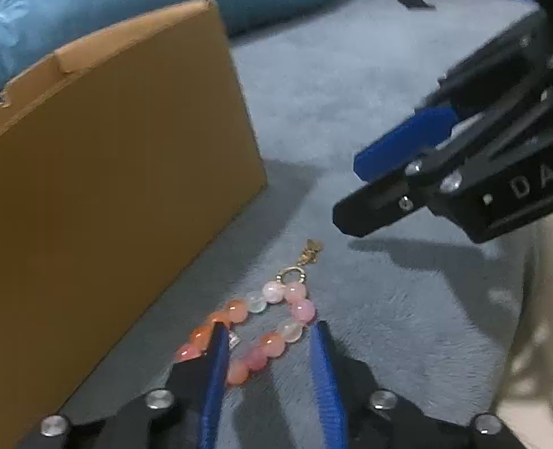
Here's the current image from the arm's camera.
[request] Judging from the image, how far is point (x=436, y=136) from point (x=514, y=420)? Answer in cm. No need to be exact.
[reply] 19 cm
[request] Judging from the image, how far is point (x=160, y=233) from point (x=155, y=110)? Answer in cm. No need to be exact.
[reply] 6 cm
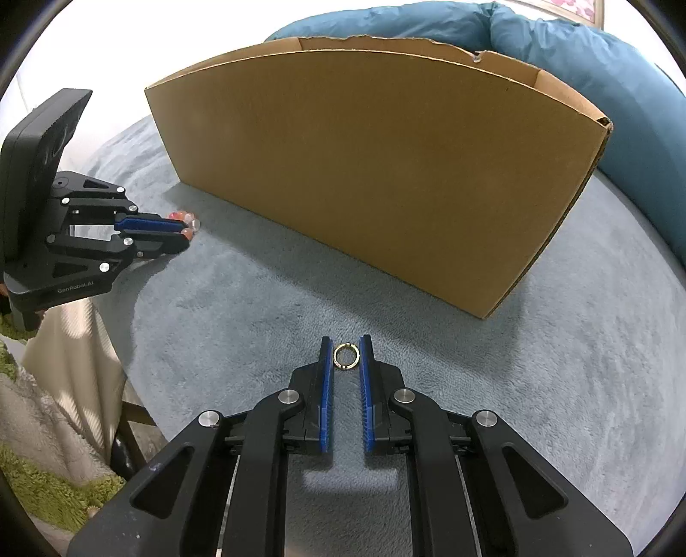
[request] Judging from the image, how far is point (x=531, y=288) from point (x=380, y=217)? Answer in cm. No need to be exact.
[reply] 11 cm
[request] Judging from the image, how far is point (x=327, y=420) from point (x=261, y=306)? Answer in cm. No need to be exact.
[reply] 8 cm
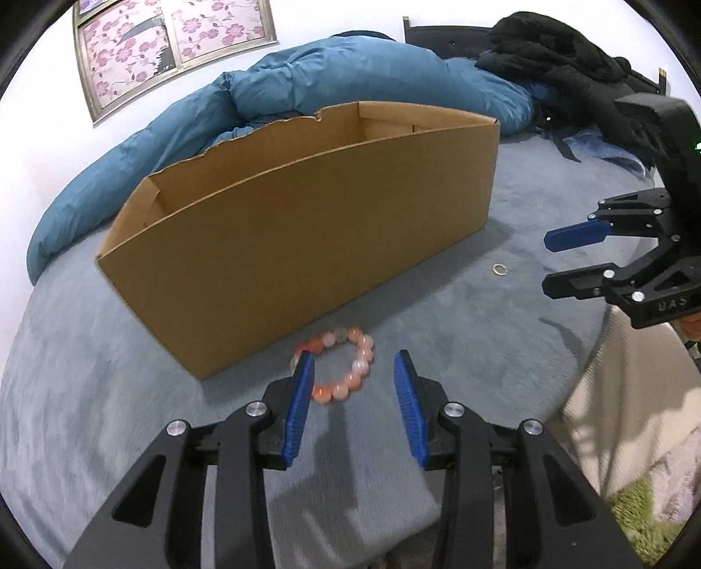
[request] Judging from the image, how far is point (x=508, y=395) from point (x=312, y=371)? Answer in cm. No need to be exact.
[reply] 11 cm
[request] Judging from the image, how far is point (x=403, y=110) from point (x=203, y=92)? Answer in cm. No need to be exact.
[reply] 56 cm
